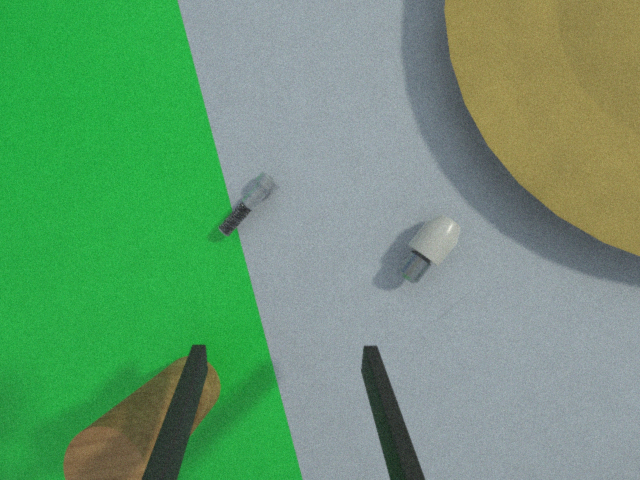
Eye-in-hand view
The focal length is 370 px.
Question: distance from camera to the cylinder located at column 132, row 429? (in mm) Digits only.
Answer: 134

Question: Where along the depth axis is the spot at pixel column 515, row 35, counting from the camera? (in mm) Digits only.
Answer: 179

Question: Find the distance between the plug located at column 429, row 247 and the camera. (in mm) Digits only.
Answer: 178

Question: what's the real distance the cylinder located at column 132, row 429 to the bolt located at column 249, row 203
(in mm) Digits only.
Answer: 112

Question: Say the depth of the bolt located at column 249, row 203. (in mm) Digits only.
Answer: 192

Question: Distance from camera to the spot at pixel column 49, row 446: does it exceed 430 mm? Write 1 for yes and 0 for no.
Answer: 0

